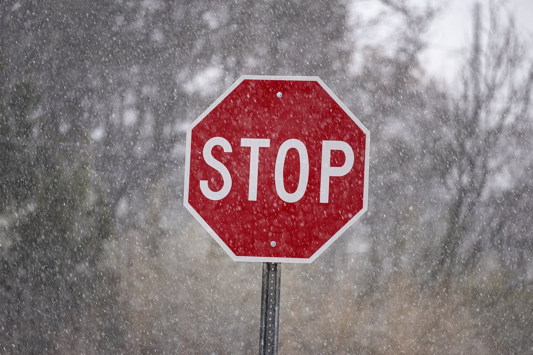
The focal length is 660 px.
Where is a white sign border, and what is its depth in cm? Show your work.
Pixel: (207, 225)
Edges: (230, 255), (322, 81)
Apparent size = √((322 − 230)² + (255 − 81)²) = 197 px
Real size ≈ 81.0 cm
Distance = focal length × real size ÷ apparent size = 660 × 81.0 ÷ 197 = 271.4 cm
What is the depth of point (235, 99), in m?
2.79
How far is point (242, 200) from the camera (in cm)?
272.7
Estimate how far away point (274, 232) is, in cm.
270.8
